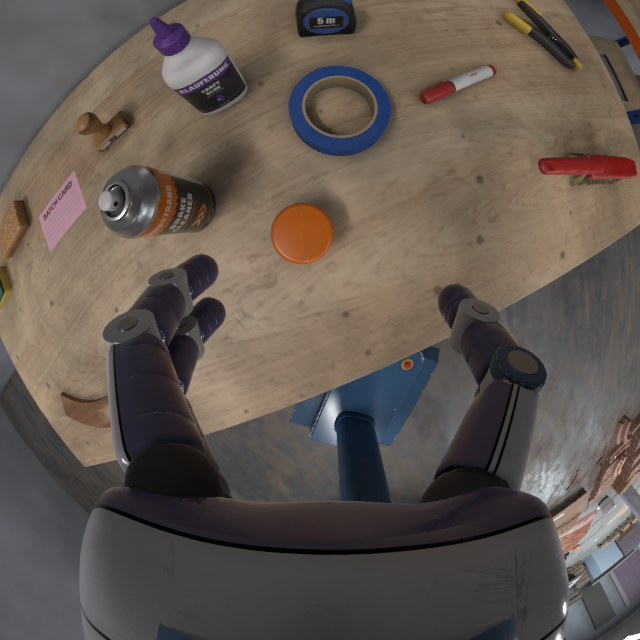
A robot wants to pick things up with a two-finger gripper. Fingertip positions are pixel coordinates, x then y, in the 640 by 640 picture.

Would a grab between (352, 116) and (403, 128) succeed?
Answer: Yes

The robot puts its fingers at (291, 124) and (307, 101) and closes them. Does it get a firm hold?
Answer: No

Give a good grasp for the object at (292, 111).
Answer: [[281, 107], [317, 110]]

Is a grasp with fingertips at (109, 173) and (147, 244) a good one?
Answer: Yes

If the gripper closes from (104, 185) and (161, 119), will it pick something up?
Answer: No

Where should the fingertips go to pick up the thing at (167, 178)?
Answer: [[106, 230], [161, 166]]

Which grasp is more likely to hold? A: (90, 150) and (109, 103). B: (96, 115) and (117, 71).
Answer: A

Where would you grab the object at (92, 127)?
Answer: [[81, 145], [110, 107]]

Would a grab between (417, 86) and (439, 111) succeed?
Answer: No

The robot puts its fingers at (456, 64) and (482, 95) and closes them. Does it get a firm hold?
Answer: Yes

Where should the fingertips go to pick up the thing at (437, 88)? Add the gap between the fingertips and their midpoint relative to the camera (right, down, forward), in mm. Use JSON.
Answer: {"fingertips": [[450, 73], [467, 95]], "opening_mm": 38, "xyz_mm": [177, -300, 239]}

